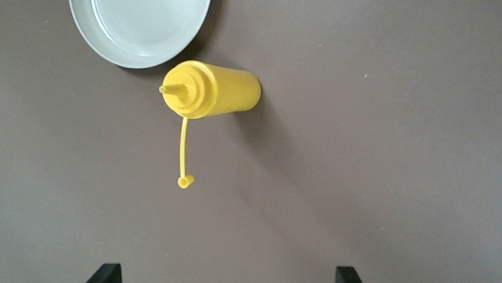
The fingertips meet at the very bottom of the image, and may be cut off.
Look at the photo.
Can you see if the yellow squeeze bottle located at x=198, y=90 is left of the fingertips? yes
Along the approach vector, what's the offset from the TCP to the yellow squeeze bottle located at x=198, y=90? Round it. ~13 cm
